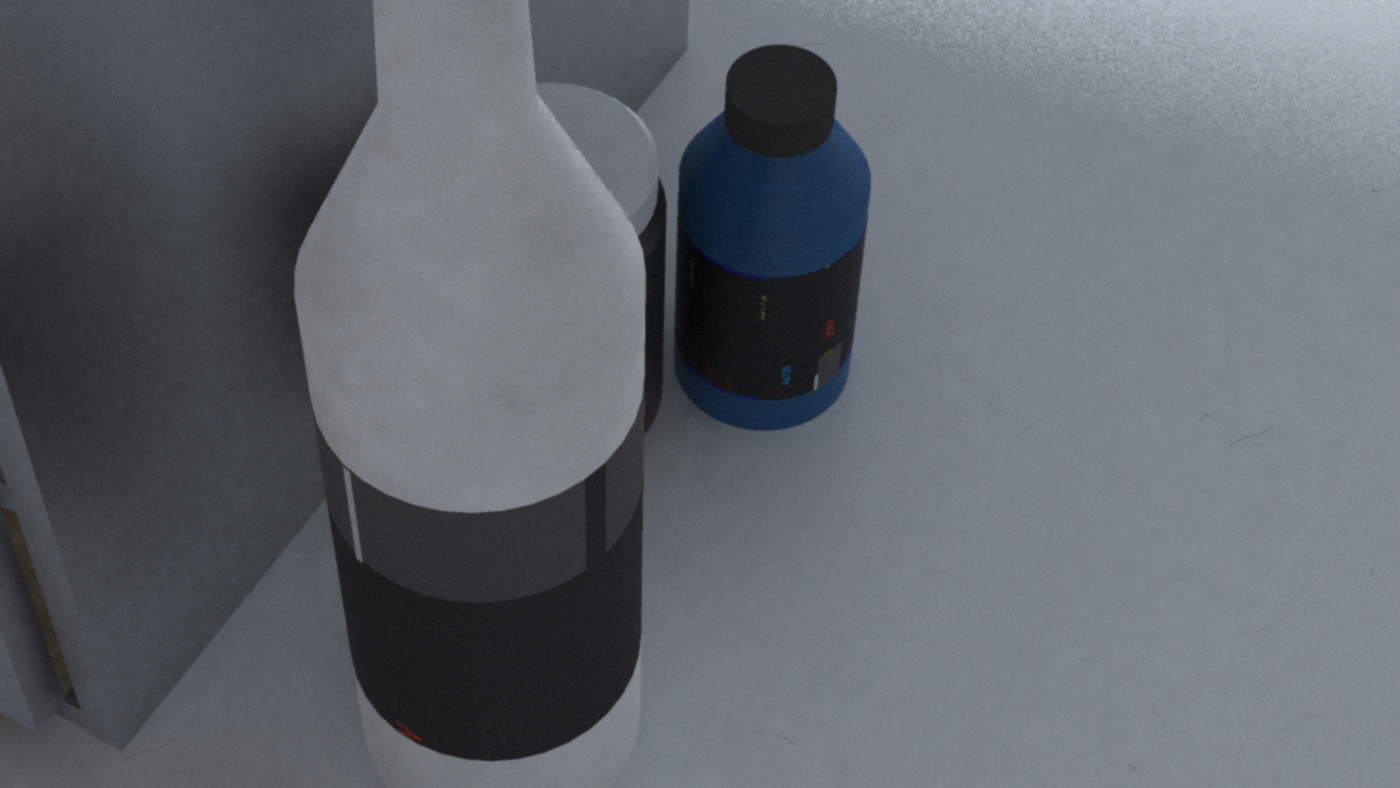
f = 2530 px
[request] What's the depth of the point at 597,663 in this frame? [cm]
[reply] 62.7 cm
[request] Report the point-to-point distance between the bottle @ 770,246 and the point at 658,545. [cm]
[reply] 9.8 cm
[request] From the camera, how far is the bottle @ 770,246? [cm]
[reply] 69.2 cm
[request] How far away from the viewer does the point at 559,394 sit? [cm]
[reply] 53.1 cm
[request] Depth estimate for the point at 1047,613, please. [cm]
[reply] 72.1 cm
